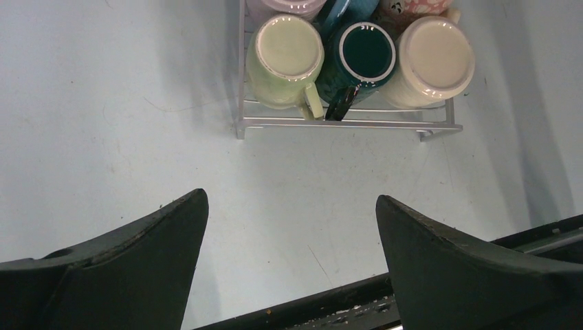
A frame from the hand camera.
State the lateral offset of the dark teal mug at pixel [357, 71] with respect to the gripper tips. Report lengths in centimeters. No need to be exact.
right by 7
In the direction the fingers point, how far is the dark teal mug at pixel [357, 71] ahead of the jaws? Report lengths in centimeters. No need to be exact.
21
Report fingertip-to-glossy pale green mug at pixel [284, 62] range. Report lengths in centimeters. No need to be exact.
21
